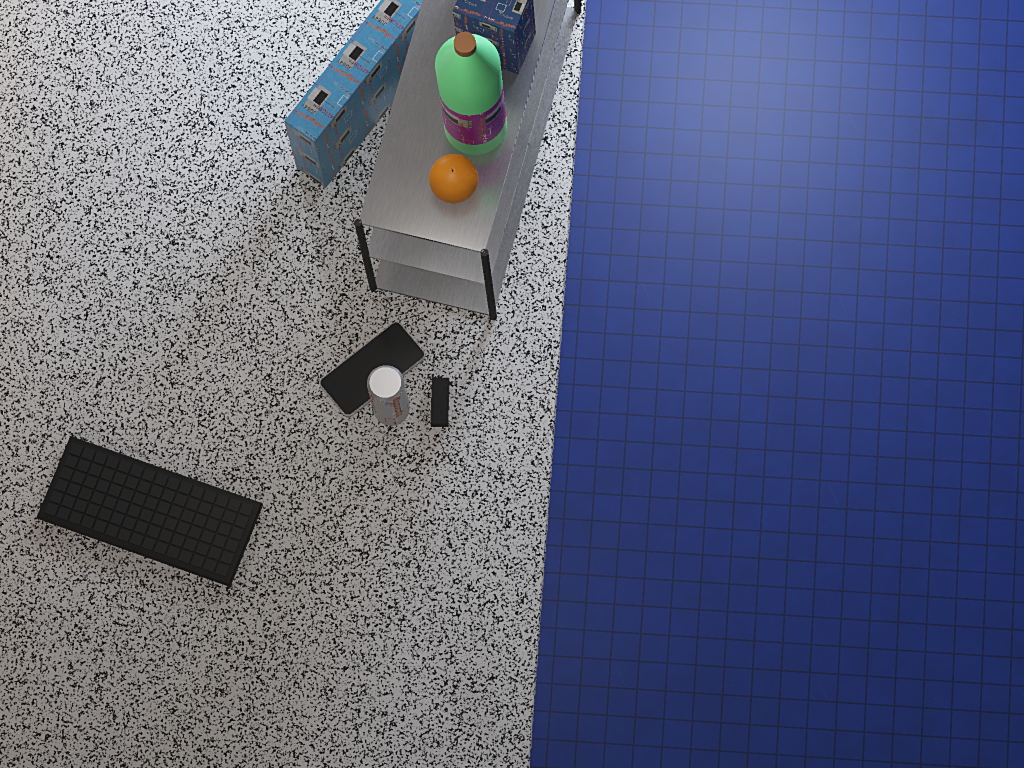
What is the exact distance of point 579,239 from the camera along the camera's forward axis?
247.06 inches

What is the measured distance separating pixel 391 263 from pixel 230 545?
485mm

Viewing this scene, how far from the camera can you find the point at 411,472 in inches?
214.51

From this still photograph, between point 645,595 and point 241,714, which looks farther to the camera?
point 645,595

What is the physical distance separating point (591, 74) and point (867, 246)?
553 mm

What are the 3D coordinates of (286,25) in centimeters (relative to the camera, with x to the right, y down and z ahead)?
(-33.9, -53.9, 565.8)

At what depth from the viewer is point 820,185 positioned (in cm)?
628.7

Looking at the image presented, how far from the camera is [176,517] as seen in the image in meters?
5.425

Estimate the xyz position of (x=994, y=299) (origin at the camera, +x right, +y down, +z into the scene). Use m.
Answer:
(0.797, -0.140, 6.218)

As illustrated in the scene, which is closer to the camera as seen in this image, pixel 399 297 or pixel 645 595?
pixel 399 297

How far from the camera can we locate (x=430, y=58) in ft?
17.456

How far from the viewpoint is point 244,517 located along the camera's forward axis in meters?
5.421

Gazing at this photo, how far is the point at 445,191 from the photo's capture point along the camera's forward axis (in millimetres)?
5206

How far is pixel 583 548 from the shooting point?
20.084ft

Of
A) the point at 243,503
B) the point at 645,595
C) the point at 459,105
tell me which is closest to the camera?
the point at 459,105

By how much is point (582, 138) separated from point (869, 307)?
56.2 cm

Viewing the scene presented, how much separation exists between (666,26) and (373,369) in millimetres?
1163
